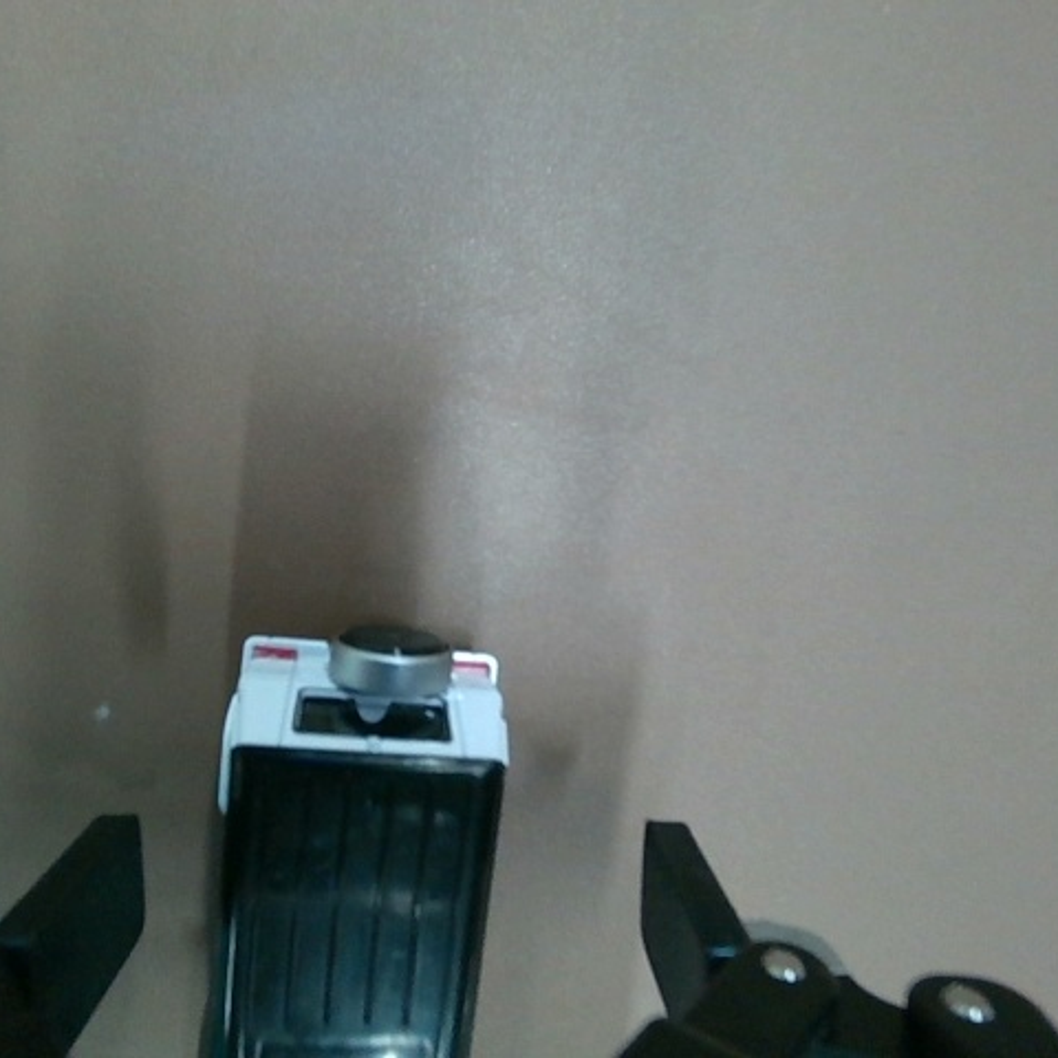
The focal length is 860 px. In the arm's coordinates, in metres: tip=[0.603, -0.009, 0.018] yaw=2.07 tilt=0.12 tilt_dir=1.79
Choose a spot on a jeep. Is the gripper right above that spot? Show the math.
Jeep: pixel (362, 880)
Going straight down, the gripper lands at: (401, 842)
Offset right in the picture ≈ -0.007 m
Offset up in the picture ≈ 0.011 m (measured in the arm's xy plane; from this camera angle, the point appears below the landing spot)
Picture right, in the arm's axes = (cos(yaw), sin(yaw)) = (cos(2.07), sin(2.07)) = (-0.479, 0.878)
Picture up, in the arm's axes = (-sin(yaw), cos(yaw)) = (-0.878, -0.479)
Move = offset right · picture right + offset up · picture up = -0.007 · (-0.479, 0.878) + 0.011 · (-0.878, -0.479) = (-0.006, -0.011) m
Goal = tip + move = (0.603, -0.009) + (-0.006, -0.011) = (0.597, -0.020) m
Length of the move = √((-0.006)² + (-0.011)²) = 0.013 m
Lined up (within 0.02 m)? 0.013 < 0.02, so yes
